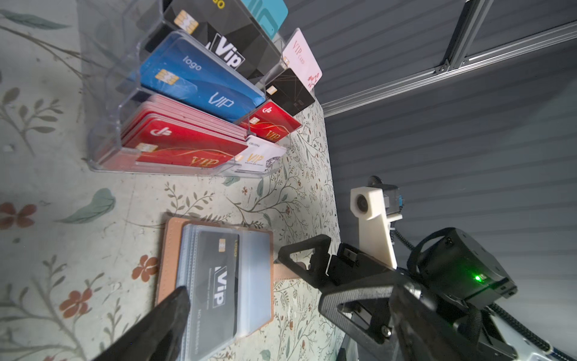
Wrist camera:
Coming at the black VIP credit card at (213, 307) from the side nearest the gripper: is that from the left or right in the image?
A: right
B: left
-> A
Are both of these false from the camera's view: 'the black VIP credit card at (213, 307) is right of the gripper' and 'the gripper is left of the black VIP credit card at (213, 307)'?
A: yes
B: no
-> A
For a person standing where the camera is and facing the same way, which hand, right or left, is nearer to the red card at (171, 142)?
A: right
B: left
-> B
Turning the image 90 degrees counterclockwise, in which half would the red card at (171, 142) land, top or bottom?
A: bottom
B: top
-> A
